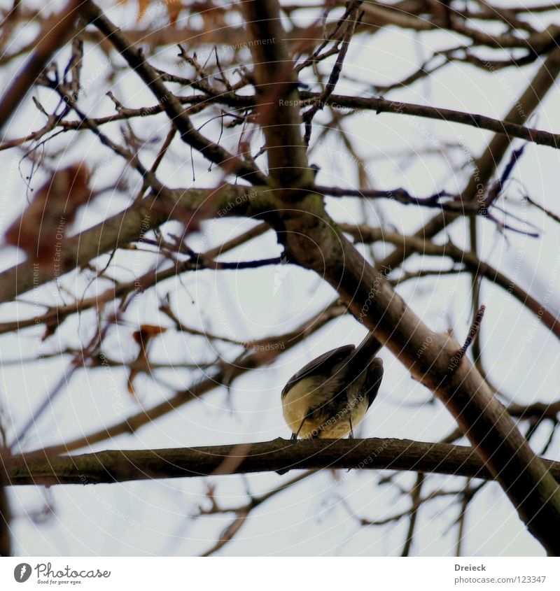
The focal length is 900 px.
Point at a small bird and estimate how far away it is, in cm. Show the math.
Pixel: (333, 391)
Edges: (291, 437), (379, 346)
Size in the image = sqrt((379 - 291)**2 + (437 - 346)**2) = 127 px
True size ~ 8.0 cm
Depth = focal length * true size / size in the image = 900 * 8.0 / 127 = 56.7 cm
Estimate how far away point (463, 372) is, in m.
0.485
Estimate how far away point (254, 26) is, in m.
0.402
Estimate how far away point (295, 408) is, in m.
0.576
